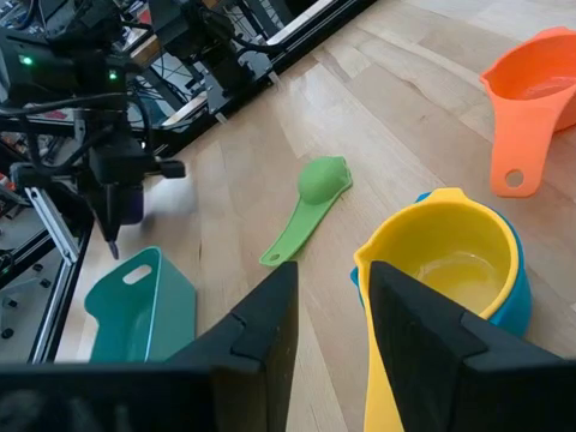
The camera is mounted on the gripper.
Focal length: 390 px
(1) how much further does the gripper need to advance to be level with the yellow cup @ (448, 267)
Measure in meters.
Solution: 0.113 metres
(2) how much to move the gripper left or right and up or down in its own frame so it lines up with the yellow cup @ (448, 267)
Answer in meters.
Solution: Right by 0.077 metres; down by 0.056 metres
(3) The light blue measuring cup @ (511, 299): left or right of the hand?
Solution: Right
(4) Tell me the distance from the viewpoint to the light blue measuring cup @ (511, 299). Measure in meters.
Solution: 0.170 metres
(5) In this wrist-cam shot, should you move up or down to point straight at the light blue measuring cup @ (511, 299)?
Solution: Down
